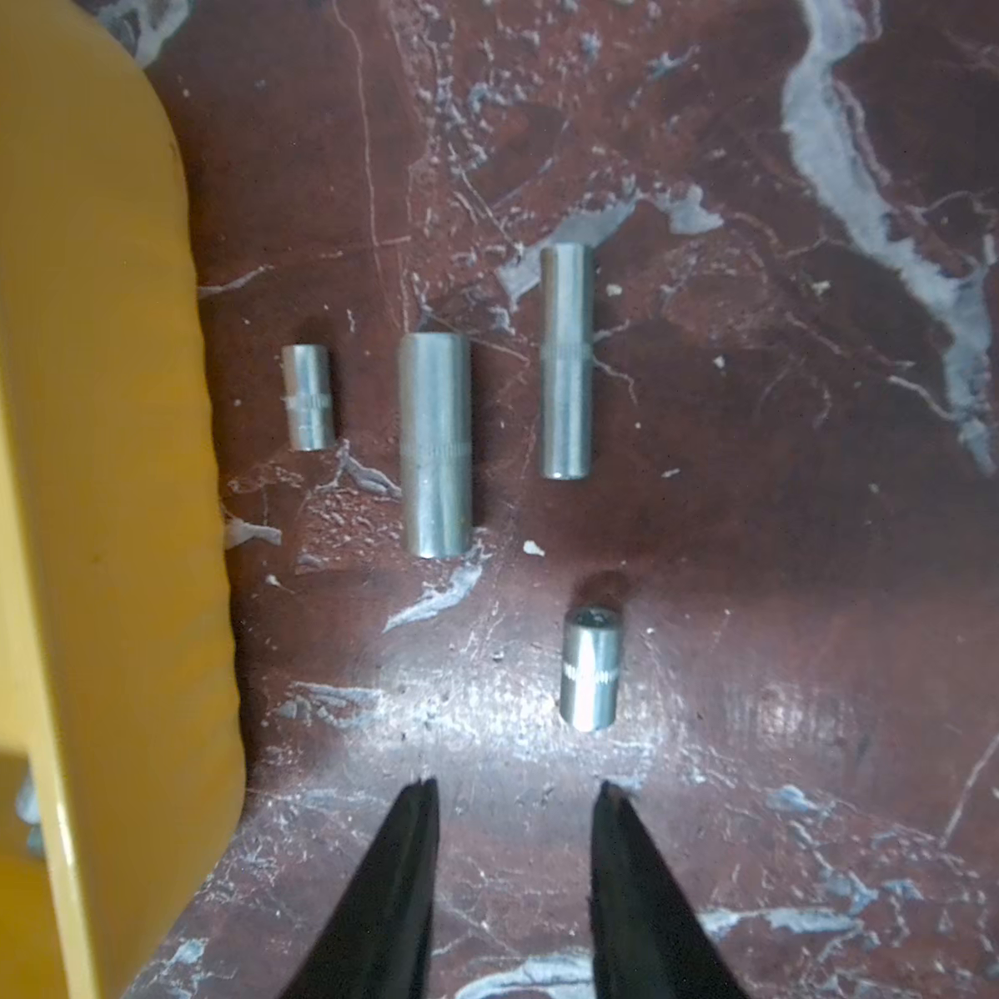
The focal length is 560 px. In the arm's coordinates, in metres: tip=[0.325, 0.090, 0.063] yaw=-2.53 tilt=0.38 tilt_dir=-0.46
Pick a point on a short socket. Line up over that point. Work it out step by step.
Short socket: at (307, 373)
Spot straight below the gripper: (549, 671)
Error right in the image ~ -0.060 m
Error up in the image ~ 0.071 m
Image right, in the arm's axes = (cos(yaw), sin(yaw)) = (cos(-2.53), sin(-2.53)) = (-0.819, -0.574)
Image up, in the arm's axes = (-sin(yaw), cos(yaw)) = (0.574, -0.819)
Move = error right * image right + error up * image up = -0.060 * (-0.819, -0.574) + 0.071 * (0.574, -0.819) = (0.090, -0.024) m
New position = tip + move = (0.325, 0.090) + (0.090, -0.024) = (0.415, 0.066) m
Distance to move = sqrt(0.090**2 + (-0.024)**2) = 0.093 m
Lined up already (within 0.02 m)? 0.093 >= 0.02, so no
